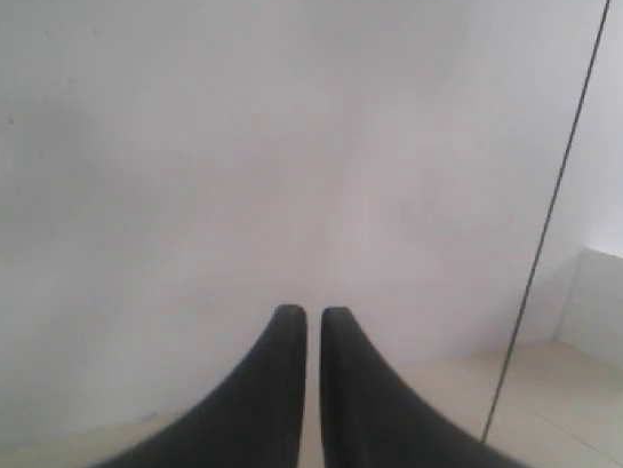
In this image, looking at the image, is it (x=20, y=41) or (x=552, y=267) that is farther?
(x=552, y=267)

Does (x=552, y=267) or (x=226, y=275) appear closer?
(x=226, y=275)

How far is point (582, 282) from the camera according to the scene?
3.713ft

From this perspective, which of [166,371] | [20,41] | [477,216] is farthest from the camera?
[477,216]

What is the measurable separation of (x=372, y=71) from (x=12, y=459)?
1.767 ft

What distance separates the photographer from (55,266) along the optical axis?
512 mm

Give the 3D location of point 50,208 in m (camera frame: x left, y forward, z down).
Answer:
(0.225, 0.494, -0.022)

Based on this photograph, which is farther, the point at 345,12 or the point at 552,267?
the point at 552,267

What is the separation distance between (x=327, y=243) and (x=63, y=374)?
1.042ft

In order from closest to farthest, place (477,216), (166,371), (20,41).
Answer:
(20,41) → (166,371) → (477,216)

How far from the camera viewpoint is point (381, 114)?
67.5cm

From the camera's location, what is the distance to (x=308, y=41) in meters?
0.582

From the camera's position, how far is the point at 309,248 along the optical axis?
0.679 m

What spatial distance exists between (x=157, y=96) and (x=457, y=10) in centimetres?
39.6

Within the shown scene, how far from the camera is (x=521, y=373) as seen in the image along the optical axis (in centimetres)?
96.7

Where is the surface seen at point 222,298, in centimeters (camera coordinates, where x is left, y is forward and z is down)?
(9.9, 63.0, 7.1)

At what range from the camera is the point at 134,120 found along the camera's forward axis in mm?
507

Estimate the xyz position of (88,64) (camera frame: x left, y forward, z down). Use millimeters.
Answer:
(185, 472, -141)

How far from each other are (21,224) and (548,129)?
0.753 metres

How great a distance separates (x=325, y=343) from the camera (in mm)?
102

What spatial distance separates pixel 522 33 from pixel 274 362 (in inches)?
31.50

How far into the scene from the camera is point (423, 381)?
864 millimetres

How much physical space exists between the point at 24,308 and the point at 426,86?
0.509 meters
